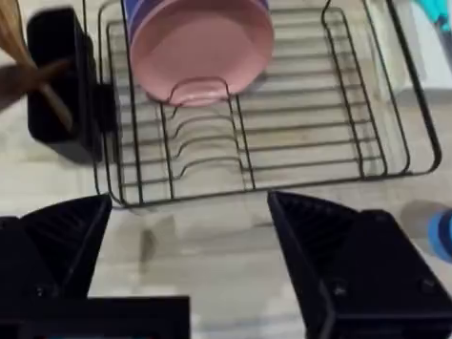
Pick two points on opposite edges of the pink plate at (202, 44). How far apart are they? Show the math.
Physical size ~ 17.4 cm
Edges: (131, 52), (271, 52)
Apparent size = 271 - 131 = 140 px
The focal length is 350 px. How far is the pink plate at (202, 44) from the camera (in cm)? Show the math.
Depth = focal length * physical size / apparent size = 350 * 17.4 / 140 = 43.5 cm
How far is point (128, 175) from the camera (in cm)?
47.0
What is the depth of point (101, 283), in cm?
43.2
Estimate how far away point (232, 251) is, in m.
0.46
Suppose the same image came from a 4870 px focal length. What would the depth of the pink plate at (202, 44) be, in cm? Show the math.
Depth = focal length * physical size / apparent size = 4870 * 17.4 / 140 = 605.3 cm
